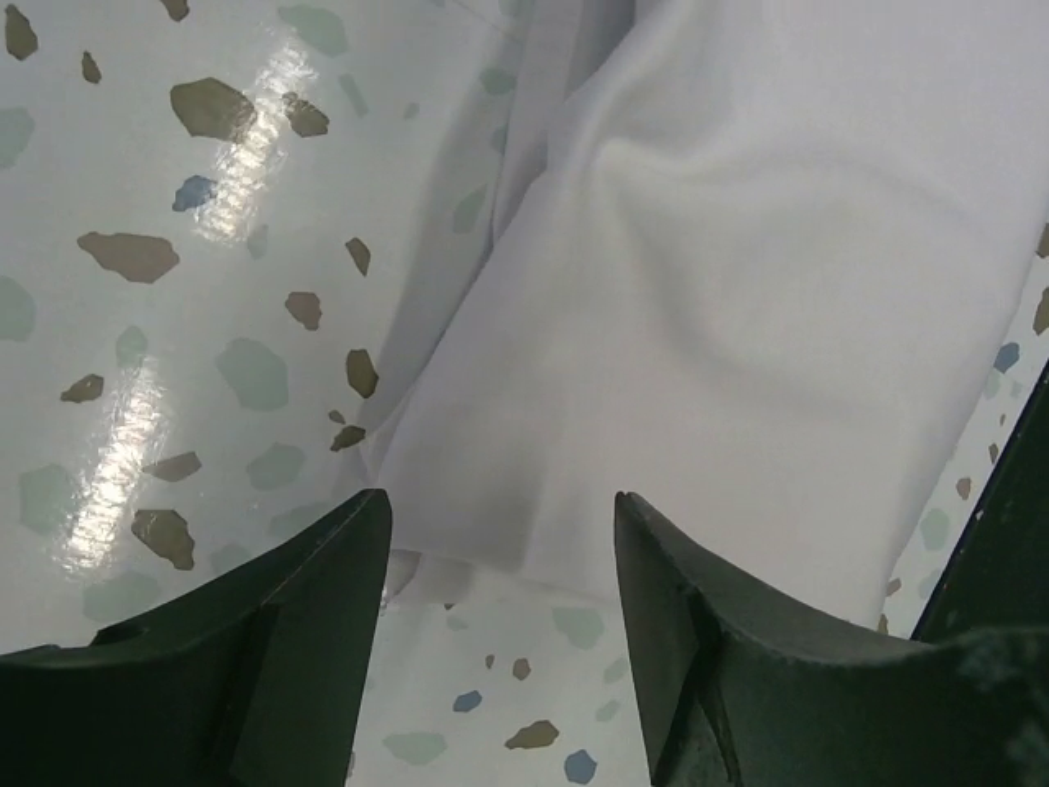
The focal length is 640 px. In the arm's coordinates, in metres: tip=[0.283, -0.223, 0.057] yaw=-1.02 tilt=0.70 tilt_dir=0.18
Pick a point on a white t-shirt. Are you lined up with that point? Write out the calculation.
White t-shirt: at (738, 279)
Going straight down, the gripper lands at: (477, 474)
Gap right in the picture ≈ 0.069 m
Gap up in the picture ≈ 0.051 m
Picture right, in the arm's axes = (cos(yaw), sin(yaw)) = (cos(-1.02), sin(-1.02)) = (0.523, -0.852)
Picture up, in the arm's axes = (-sin(yaw), cos(yaw)) = (0.852, 0.523)
Move = gap right × picture right + gap up × picture up = 0.069 × (0.523, -0.852) + 0.051 × (0.852, 0.523) = (0.080, -0.032) m
Goal = tip + move = (0.283, -0.223) + (0.080, -0.032) = (0.363, -0.255) m
Length of the move = √(0.080² + (-0.032)²) = 0.086 m
Lined up (within 0.02 m)? 0.086 ≥ 0.02, so no
